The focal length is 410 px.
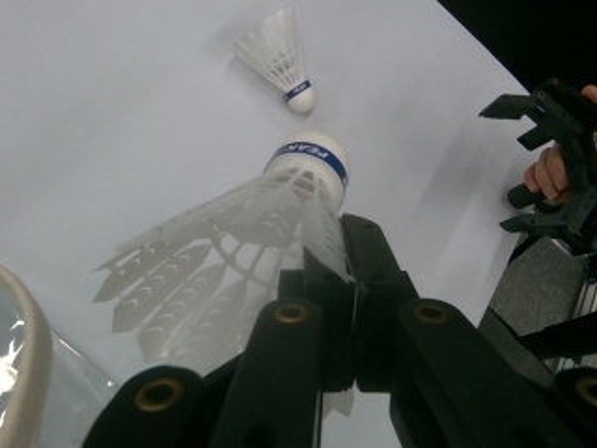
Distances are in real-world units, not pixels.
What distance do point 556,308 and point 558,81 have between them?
1.317 m

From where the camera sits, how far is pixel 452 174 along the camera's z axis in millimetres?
417

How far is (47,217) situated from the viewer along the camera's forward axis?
27.4 centimetres

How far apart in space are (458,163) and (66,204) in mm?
362

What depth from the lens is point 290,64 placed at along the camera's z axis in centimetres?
34.0

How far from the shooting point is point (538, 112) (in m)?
0.328

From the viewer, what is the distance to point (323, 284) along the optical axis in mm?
85

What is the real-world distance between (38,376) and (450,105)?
1.452 feet

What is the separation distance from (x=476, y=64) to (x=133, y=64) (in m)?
0.378

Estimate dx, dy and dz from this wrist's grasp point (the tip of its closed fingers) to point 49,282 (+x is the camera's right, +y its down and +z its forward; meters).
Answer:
(-0.173, 0.031, 0.151)

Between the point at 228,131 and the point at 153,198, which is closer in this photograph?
the point at 153,198

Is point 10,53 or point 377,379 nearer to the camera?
point 377,379

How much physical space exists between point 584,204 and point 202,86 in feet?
1.052

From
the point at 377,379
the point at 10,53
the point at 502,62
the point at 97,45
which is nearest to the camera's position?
the point at 377,379

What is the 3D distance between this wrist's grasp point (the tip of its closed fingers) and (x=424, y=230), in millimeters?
293

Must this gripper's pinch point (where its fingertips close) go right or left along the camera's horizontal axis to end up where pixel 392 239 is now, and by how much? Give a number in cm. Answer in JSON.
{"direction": "right", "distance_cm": 7.6}

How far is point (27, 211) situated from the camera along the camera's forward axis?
0.886 ft

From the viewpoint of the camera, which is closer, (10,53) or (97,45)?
(10,53)

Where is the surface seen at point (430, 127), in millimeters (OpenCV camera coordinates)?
(137, -100, 422)

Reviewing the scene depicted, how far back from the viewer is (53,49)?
30.4 cm

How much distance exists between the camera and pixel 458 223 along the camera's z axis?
1.322ft

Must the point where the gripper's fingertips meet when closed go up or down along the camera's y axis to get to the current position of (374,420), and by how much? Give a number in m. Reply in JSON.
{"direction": "down", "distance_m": 0.148}

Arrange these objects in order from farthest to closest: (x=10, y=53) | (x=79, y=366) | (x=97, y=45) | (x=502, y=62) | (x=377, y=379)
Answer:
(x=502, y=62)
(x=97, y=45)
(x=10, y=53)
(x=79, y=366)
(x=377, y=379)

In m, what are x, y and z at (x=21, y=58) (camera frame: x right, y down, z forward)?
(-0.203, -0.121, 0.294)

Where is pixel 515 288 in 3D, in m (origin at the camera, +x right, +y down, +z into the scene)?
(0.720, 0.214, 1.335)

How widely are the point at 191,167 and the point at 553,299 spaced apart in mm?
1479

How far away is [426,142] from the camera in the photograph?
16.32 inches
